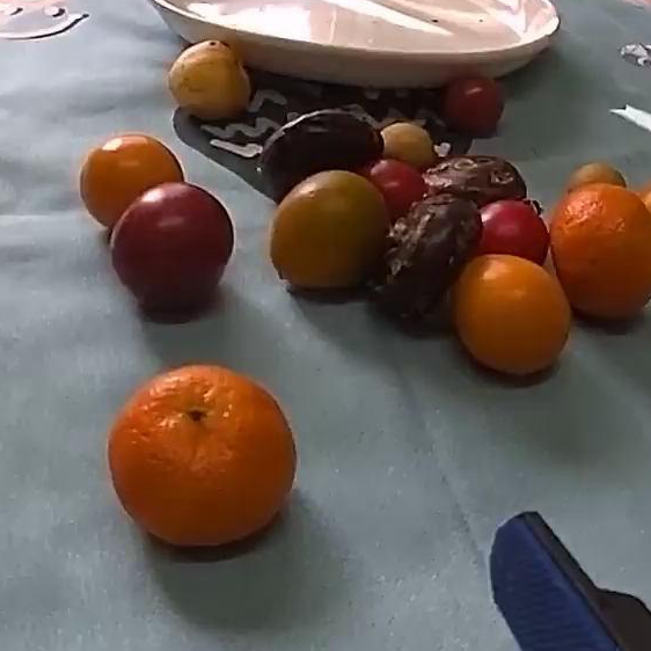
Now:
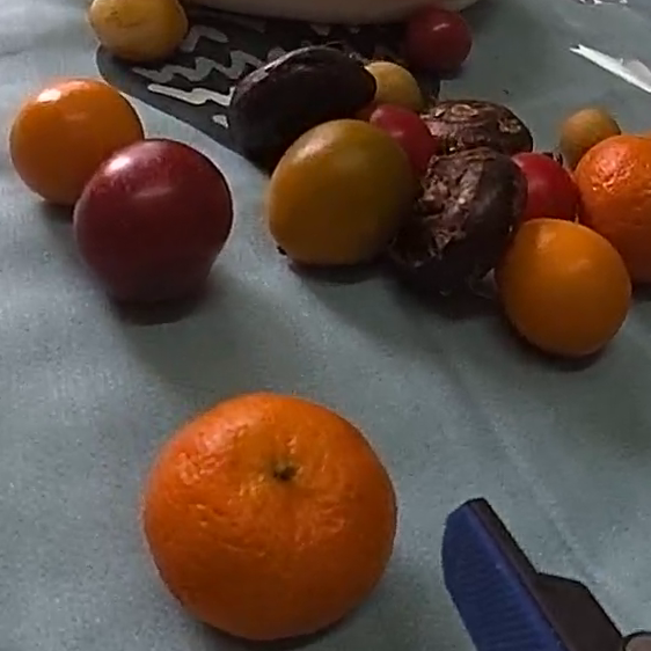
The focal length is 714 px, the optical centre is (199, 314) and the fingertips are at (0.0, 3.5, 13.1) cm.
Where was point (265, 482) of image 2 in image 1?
[182, 418]
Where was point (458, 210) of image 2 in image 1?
[409, 244]
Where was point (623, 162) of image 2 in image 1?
[585, 207]
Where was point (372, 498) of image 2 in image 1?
[265, 443]
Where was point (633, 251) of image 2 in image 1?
[583, 287]
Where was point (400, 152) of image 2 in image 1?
[378, 197]
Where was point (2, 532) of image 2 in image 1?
[21, 457]
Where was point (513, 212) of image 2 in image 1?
[458, 247]
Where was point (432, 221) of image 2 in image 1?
[392, 254]
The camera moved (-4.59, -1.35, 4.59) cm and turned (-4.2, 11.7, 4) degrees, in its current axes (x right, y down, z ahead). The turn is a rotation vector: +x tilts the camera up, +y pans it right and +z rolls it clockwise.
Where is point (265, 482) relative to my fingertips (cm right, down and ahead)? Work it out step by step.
In image 1: (182, 418)
Lens distortion: small
With the camera's turn undone = (182, 418) rotated by (4.2, -11.7, -4) degrees = (40, 373)
Disparity in x = 40 - 265 = -225 px
Pixels from centre = 40 - 199 = -159 px
Depth = (focal length * move right - pixels from centre * move ahead) / disparity = (714 * (-4.59) - (-159) * 4.59) / (-225) = (-3277.26 - (-729.81)) / (-225) = -2547.45 / (-225) = 11.3 cm
Right of the camera = (x - centre x) * depth / focal length = (265 - 199) * 11.3 / 714 = 1.0 cm
Down from the camera = (y - centre y) * depth / focal length = (482 - 314) * 11.3 / 714 = 2.7 cm
Offset = (right, down, depth) - fingertips = (1.0, 2.7, 11.3) - (0.0, 3.5, 13.1) = (1.0, -0.8, -1.8) cm
Between the fingers? maybe
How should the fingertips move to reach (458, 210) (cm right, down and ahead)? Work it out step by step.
In image 1: (409, 244)
Lens distortion: large, but it mostly cancels out here
With the camera's turn undone = (409, 244) rotated by (4.2, -11.7, -4) degrees = (252, 185)
Disparity in x = 252 - 458 = -206 px
Pixels from centre = 252 - 199 = 53 px
Depth = (focal length * move right - pixels from centre * move ahead) / disparity = (714 * (-4.59) - 53 * 4.59) / (-206) = (-3277.26 - 243.27) / (-206) = -3520.53 / (-206) = 17.1 cm
Right of the camera ~ 6.5 cm
Down from the camera ~ -2.6 cm
Offset = (right, down, depth) - fingertips = (6.5, -2.6, 17.1) - (0.0, 3.5, 13.1) = (6.5, -6.1, 4.0) cm
Between the fingers? no
